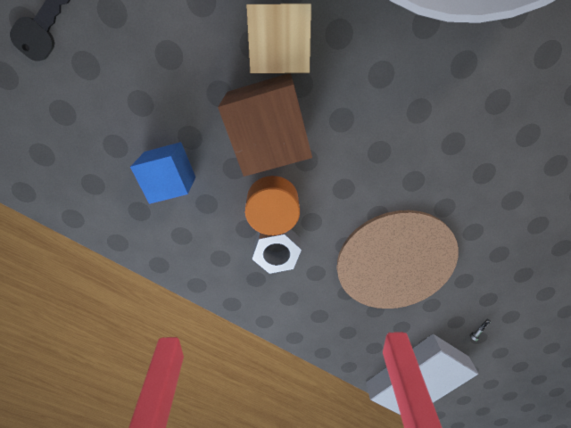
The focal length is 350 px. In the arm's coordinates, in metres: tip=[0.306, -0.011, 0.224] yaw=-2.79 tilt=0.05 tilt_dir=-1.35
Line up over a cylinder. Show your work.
Cylinder: pixel (272, 205)
Spot straight below the gripper: (278, 168)
Error right in the image ≈ -0.006 m
Error up in the image ≈ -0.018 m
Image right, in the arm's axes = (cos(yaw), sin(yaw)) = (cos(-2.79), sin(-2.79)) = (-0.939, -0.344)
Image up, in the arm's axes = (-sin(yaw), cos(yaw)) = (0.344, -0.939)
Move = error right × image right + error up × image up = -0.006 × (-0.939, -0.344) + (-0.018) × (0.344, -0.939) = (-0.001, 0.019) m
Target = tip + move = (0.306, -0.011) + (-0.001, 0.019) = (0.305, 0.008) m
Length of the move = √((-0.001)² + 0.019²) = 0.019 m
Lined up before moving (within 0.02 m)? 0.019 < 0.02, so yes
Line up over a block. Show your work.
Block: pixel (265, 125)
Spot straight below the gripper: (278, 168)
Error right in the image ≈ -0.007 m
Error up in the image ≈ 0.041 m
Image right, in the arm's axes = (cos(yaw), sin(yaw)) = (cos(-2.79), sin(-2.79)) = (-0.939, -0.344)
Image up, in the arm's axes = (-sin(yaw), cos(yaw)) = (0.344, -0.939)
Move = error right × image right + error up × image up = -0.007 × (-0.939, -0.344) + 0.041 × (0.344, -0.939) = (0.021, -0.036) m
Target = tip + move = (0.306, -0.011) + (0.021, -0.036) = (0.327, -0.047) m
Length of the move = √(0.021² + (-0.036)²) = 0.042 m
Lined up before moving (within 0.02 m)? 0.042 ≥ 0.02, so no
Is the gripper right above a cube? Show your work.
Cube: pixel (164, 173)
Spot straight below the gripper: (278, 168)
Error right in the image ≈ -0.070 m
Error up in the image ≈ 0.009 m
Image right, in the arm's axes = (cos(yaw), sin(yaw)) = (cos(-2.79), sin(-2.79)) = (-0.939, -0.344)
Image up, in the arm's axes = (-sin(yaw), cos(yaw)) = (0.344, -0.939)
Move = error right × image right + error up × image up = -0.070 × (-0.939, -0.344) + 0.009 × (0.344, -0.939) = (0.069, 0.016) m
Target = tip + move = (0.306, -0.011) + (0.069, 0.016) = (0.375, 0.005) m
Length of the move = √(0.069² + 0.016²) = 0.071 m
Lined up (within 0.02 m)? 0.071 ≥ 0.02, so no
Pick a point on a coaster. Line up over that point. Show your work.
Coaster: pixel (397, 259)
Spot straight below the gripper: (278, 168)
Error right in the image ≈ 0.093 m
Error up in the image ≈ -0.079 m
Image right, in the arm's axes = (cos(yaw), sin(yaw)) = (cos(-2.79), sin(-2.79)) = (-0.939, -0.344)
Image up, in the arm's axes = (-sin(yaw), cos(yaw)) = (0.344, -0.939)
Move = error right × image right + error up × image up = 0.093 × (-0.939, -0.344) + (-0.079) × (0.344, -0.939) = (-0.115, 0.042) m
Target = tip + move = (0.306, -0.011) + (-0.115, 0.042) = (0.191, 0.031) m
Length of the move = √((-0.115)² + 0.042²) = 0.122 m
Lined up before moving (within 0.02 m)? 0.122 ≥ 0.02, so no
